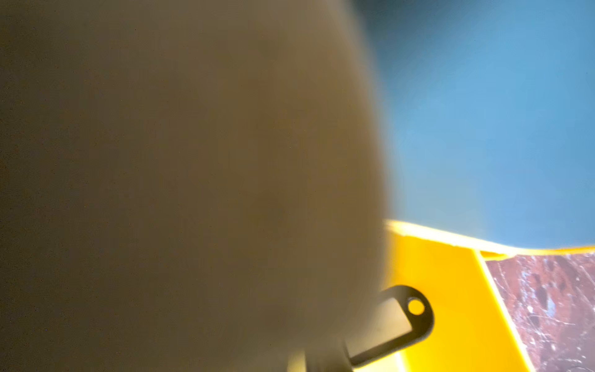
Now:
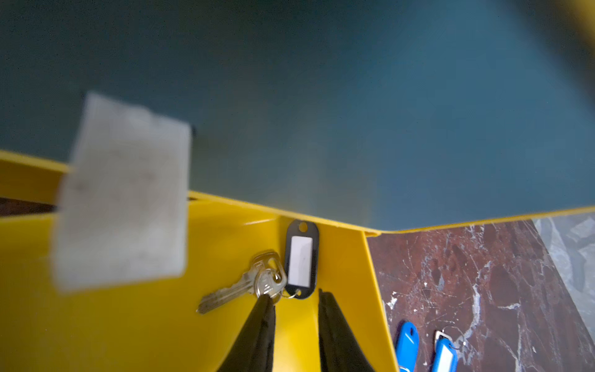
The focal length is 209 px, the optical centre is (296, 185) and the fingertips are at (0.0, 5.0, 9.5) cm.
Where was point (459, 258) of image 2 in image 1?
[567, 270]
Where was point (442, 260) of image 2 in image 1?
[545, 275]
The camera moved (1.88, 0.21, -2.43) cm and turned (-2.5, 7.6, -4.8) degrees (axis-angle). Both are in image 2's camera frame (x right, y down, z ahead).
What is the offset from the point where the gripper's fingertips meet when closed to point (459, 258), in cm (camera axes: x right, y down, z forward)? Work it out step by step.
In image 1: (567, 270)
Lens distortion: small
Corrected for the turn = (567, 270) rotated by (2.5, -7.6, 4.8) degrees = (494, 267)
Disparity in x = 494 - 459 = 35 px
Pixels from centre = 494 - 296 = 198 px
Depth = (focal length * move right - pixels from centre * move ahead) / disparity = (209 * 1.88 - 198 * (-2.43)) / 35 = (392.92 - (-481.14)) / 35 = 874.06 / 35 = 25.0 cm
Right of the camera ≈ 19.7 cm
Down from the camera ≈ 8.2 cm
From the fingertips = (right, down, depth) - fingertips = (19.7, 8.2, 25.0) - (0.0, 5.0, 9.5) = (19.7, 3.2, 15.5) cm
Between the fingers? no
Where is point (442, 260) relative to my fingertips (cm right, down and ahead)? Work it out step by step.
In image 1: (545, 275)
Lens distortion: small
Corrected for the turn = (545, 275) rotated by (2.5, -7.6, 4.8) degrees = (477, 270)
Disparity in x = 477 - 442 = 35 px
Pixels from centre = 477 - 296 = 181 px
Depth = (focal length * move right - pixels from centre * move ahead) / disparity = (209 * 1.88 - 181 * (-2.43)) / 35 = (392.92 - (-439.83)) / 35 = 832.75 / 35 = 23.8 cm
Right of the camera ≈ 16.8 cm
Down from the camera ≈ 8.1 cm
From the fingertips = (right, down, depth) - fingertips = (16.8, 8.1, 23.8) - (0.0, 5.0, 9.5) = (16.8, 3.1, 14.3) cm
Between the fingers? no
